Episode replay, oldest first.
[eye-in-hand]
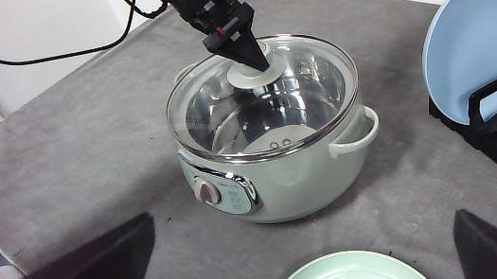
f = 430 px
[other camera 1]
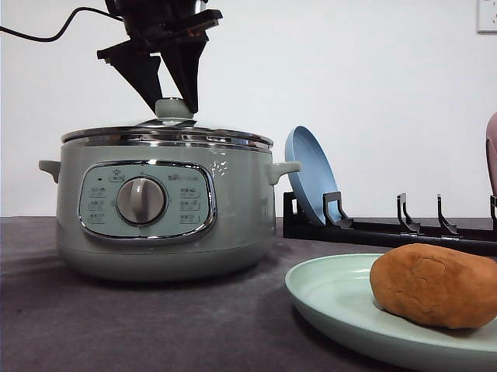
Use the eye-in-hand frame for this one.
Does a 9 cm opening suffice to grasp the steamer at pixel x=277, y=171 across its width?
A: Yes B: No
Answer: B
